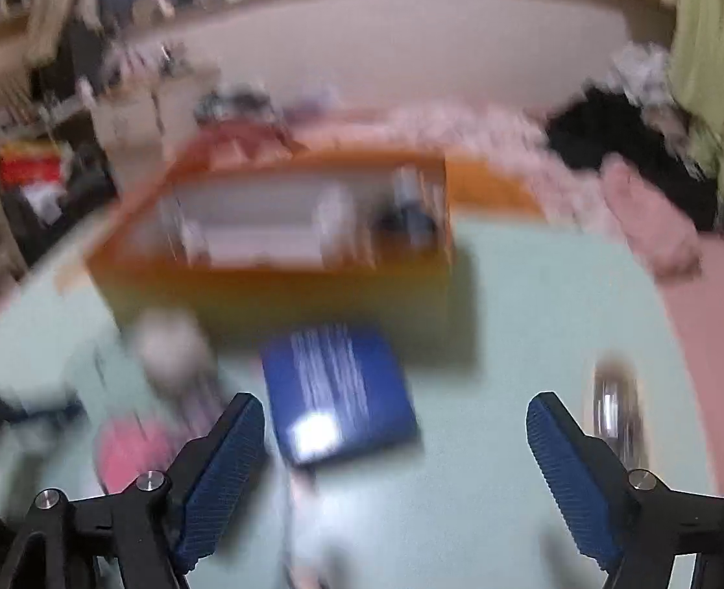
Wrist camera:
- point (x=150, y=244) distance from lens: 317 mm.
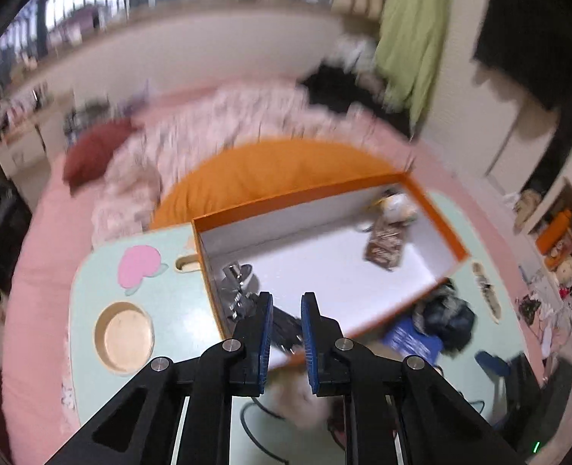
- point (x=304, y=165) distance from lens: 305 mm.
